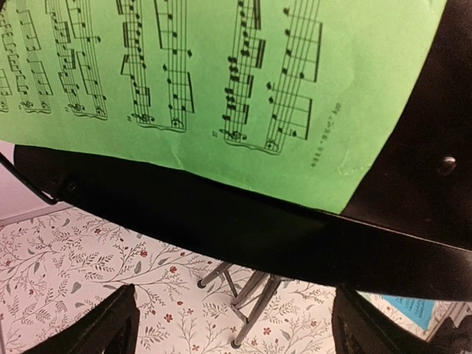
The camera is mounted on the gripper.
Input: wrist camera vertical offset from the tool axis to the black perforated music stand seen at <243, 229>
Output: up by 1.9 centimeters
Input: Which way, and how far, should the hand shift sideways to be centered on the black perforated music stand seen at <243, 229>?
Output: right by 0.4 centimeters
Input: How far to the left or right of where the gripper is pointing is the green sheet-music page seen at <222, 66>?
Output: left by 0.4 centimeters
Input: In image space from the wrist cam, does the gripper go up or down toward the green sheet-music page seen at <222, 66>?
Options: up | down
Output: up
